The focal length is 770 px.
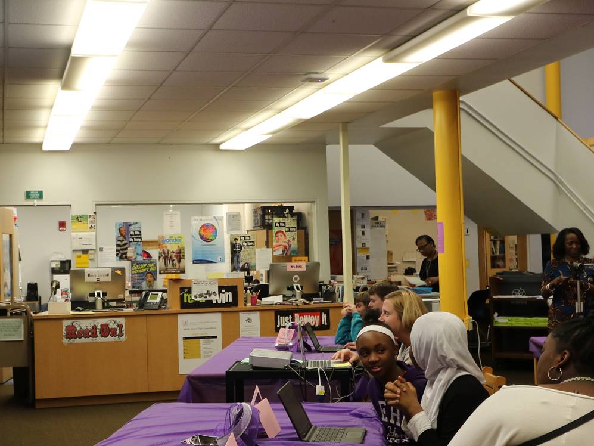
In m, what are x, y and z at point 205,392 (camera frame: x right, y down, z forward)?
(-0.58, 1.08, 4.81)

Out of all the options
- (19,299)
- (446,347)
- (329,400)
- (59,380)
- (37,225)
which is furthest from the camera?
(37,225)

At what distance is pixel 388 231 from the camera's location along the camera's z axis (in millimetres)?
13011

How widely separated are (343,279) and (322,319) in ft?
4.65

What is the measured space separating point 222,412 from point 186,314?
190 inches

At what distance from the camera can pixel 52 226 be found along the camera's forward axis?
483 inches

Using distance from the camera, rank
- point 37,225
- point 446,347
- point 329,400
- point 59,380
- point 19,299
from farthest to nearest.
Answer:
point 37,225 → point 19,299 → point 59,380 → point 329,400 → point 446,347

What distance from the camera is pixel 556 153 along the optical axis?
1010 centimetres

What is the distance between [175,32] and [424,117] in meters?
4.87

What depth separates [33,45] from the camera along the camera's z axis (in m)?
5.35

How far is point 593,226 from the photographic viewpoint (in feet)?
31.7

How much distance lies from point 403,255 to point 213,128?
5064mm

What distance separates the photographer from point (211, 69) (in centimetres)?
627

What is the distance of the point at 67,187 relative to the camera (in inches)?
387

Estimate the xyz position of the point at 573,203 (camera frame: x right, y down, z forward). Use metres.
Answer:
(3.41, -0.23, 9.91)

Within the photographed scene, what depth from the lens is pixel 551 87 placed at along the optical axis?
13.1 meters

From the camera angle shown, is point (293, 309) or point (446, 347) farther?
point (293, 309)

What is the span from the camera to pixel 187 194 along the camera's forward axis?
10299 mm

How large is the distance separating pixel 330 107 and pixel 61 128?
2.99 m

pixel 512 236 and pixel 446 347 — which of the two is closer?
pixel 446 347

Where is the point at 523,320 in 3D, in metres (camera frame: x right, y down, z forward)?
(2.59, 1.12, 9.06)

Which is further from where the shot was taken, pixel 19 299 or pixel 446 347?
pixel 19 299

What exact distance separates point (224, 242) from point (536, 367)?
26.5 feet
